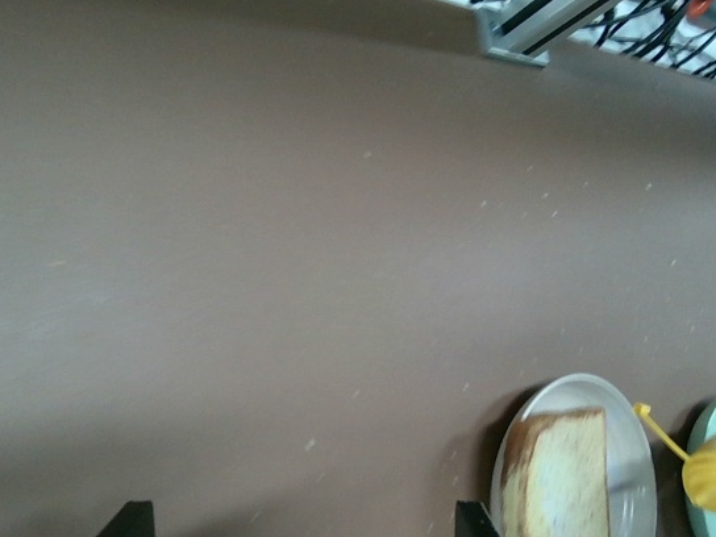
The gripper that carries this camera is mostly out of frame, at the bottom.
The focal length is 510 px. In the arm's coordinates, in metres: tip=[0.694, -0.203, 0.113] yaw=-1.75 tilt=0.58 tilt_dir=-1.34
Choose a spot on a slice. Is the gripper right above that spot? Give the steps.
Slice: pixel (554, 496)
Going straight down, the gripper lands at: (196, 463)
Error right in the image ~ 0.250 m
Error up in the image ~ -0.042 m
Image right, in the arm's axes = (cos(yaw), sin(yaw)) = (cos(-1.75), sin(-1.75)) = (-0.178, -0.984)
Image up, in the arm's axes = (-sin(yaw), cos(yaw)) = (0.984, -0.178)
Move = error right * image right + error up * image up = 0.250 * (-0.178, -0.984) + (-0.042) * (0.984, -0.178) = (-0.086, -0.239) m
Target = tip + move = (0.694, -0.203) + (-0.086, -0.239) = (0.608, -0.442) m
Length of the move = sqrt((-0.086)**2 + (-0.239)**2) = 0.254 m
Lined up (within 0.02 m)? 0.254 >= 0.02, so no
